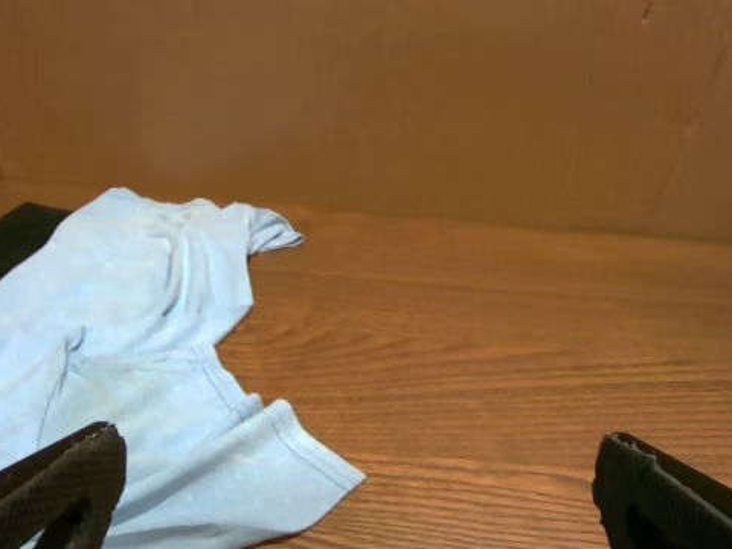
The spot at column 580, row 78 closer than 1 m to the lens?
yes
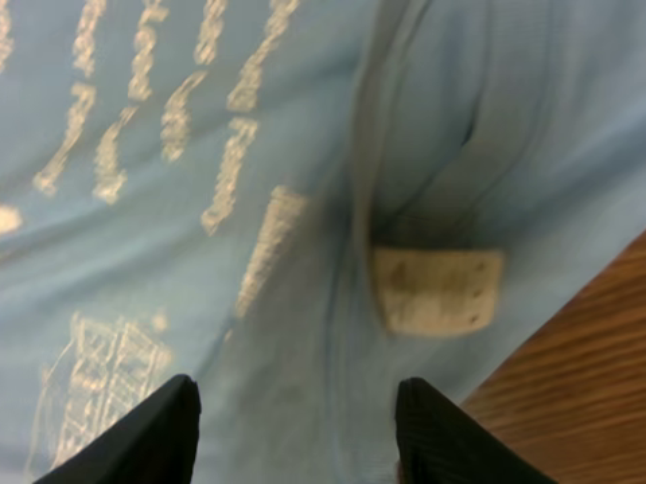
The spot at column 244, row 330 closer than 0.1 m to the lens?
no
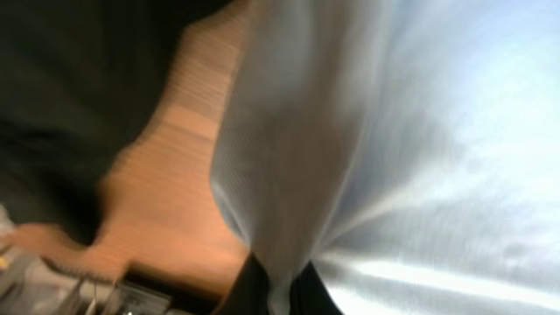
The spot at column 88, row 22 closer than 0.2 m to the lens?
yes
